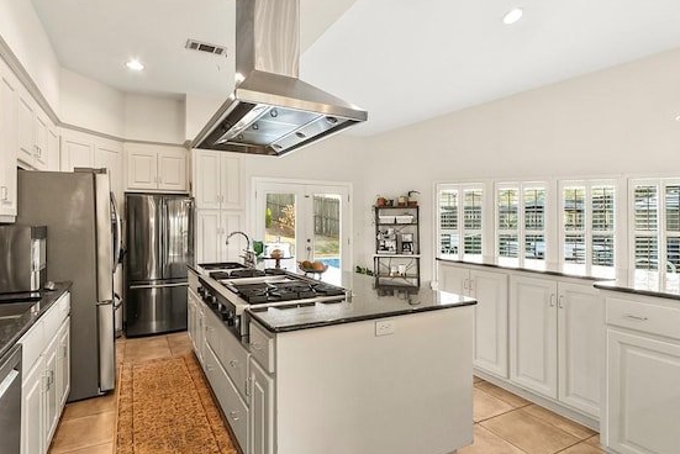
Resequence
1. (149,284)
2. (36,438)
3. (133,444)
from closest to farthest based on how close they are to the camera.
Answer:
(36,438) < (133,444) < (149,284)

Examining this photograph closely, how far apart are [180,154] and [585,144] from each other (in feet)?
16.3

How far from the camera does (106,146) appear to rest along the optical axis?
4.25 metres

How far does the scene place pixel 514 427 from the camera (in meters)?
2.53

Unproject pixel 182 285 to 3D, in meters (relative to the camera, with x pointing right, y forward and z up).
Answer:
(-1.92, 4.44, -0.71)

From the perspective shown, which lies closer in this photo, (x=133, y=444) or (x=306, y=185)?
(x=133, y=444)

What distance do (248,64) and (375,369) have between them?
1.86 metres

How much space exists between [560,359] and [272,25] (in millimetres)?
2878

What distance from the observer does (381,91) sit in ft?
15.6

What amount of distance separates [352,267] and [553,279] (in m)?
4.12

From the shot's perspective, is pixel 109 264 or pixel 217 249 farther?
pixel 217 249

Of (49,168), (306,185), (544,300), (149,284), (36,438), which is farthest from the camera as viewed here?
(306,185)

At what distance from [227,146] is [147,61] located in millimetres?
1720

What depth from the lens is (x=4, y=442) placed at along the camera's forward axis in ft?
4.36

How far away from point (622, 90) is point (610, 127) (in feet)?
1.28

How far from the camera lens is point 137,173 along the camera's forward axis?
179 inches

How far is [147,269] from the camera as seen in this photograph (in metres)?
4.26

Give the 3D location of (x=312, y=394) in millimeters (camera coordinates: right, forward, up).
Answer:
(-122, 1654, -735)

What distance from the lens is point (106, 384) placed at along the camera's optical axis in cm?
285

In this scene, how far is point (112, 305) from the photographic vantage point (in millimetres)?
2869

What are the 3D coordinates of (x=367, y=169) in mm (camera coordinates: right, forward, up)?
(477, 6656, 1035)

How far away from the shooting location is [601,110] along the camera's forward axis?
421cm

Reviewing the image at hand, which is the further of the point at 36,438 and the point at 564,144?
the point at 564,144
